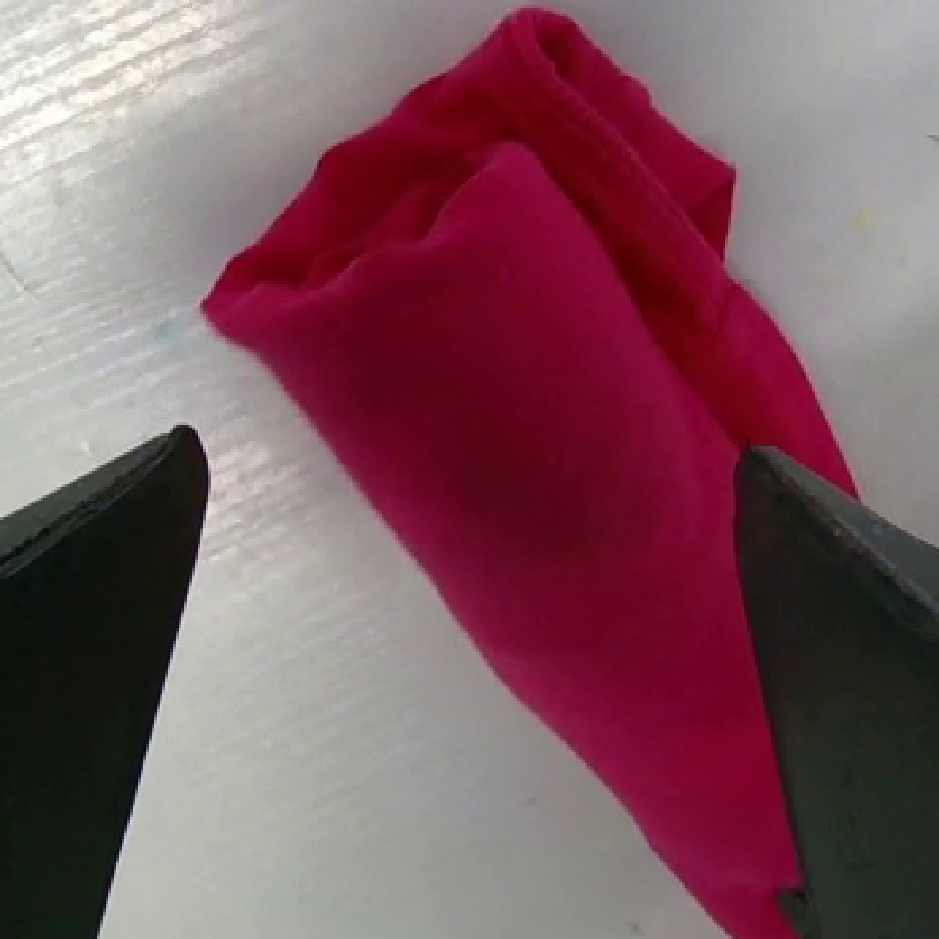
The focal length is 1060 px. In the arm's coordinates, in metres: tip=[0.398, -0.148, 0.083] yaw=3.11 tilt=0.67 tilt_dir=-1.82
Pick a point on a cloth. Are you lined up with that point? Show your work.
Cloth: at (496, 304)
Going straight down, the gripper lands at: (446, 414)
Gap right in the image ~ 0.007 m
Gap up in the image ~ 0.018 m
Image right, in the arm's axes = (cos(yaw), sin(yaw)) = (cos(3.11), sin(3.11)) = (-1.000, 0.032)
Image up, in the arm's axes = (-sin(yaw), cos(yaw)) = (-0.032, -1.000)
Move = gap right * image right + gap up * image up = 0.007 * (-1.000, 0.032) + 0.018 * (-0.032, -1.000) = (-0.008, -0.018) m
Goal = tip + move = (0.398, -0.148) + (-0.008, -0.018) = (0.390, -0.166) m
Distance to move = sqrt((-0.008)**2 + (-0.018)**2) = 0.01970 m
Lined up (within 0.02 m)? 0.01970 < 0.02, so yes
